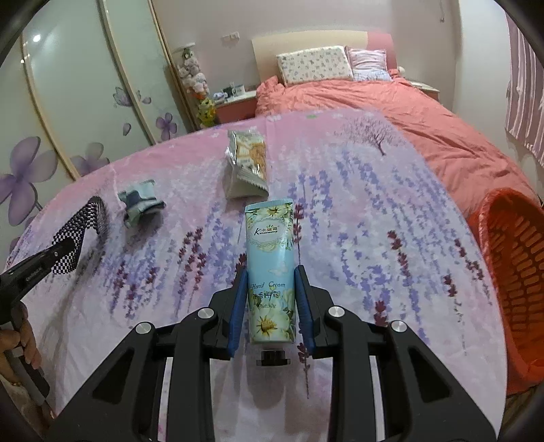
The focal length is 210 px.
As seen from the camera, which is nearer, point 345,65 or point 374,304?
point 374,304

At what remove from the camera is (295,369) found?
10.5cm

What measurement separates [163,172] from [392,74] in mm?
2295

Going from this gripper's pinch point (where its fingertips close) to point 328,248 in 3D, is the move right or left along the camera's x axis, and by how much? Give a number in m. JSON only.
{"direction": "right", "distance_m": 0.044}

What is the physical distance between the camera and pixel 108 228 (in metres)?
0.247

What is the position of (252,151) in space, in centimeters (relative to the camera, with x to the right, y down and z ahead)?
(-2.5, -8.8, 25.6)

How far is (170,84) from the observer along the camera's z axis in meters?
1.635

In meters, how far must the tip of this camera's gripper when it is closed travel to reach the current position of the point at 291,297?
0.025

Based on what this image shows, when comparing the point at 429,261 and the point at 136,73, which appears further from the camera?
the point at 136,73

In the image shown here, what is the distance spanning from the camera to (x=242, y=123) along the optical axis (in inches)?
15.44

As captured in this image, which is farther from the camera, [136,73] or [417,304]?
[136,73]

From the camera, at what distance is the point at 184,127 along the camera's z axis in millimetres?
1978

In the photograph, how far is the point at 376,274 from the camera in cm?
13.6

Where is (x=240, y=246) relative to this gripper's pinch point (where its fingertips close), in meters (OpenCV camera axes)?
(-0.028, -0.014, 0.050)

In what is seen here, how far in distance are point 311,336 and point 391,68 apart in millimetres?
2499

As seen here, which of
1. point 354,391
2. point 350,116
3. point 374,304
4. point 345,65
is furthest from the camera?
point 345,65

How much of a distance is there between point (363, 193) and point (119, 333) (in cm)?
27.3

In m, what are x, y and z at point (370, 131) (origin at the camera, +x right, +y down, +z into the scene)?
(0.155, -0.141, 0.283)

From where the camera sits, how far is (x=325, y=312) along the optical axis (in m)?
0.074

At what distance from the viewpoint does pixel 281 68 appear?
1538mm

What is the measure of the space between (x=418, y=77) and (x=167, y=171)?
2.803 m

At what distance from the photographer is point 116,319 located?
14.5 centimetres

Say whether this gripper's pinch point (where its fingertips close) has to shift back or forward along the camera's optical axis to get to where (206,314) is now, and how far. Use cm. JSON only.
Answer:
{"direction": "back", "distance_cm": 5.6}

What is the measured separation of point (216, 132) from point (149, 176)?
6.27 inches

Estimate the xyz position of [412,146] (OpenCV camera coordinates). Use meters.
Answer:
(0.202, -0.107, 0.238)

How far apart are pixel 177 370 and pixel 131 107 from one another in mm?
1773

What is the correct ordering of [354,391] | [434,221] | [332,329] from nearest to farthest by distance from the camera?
[354,391], [332,329], [434,221]
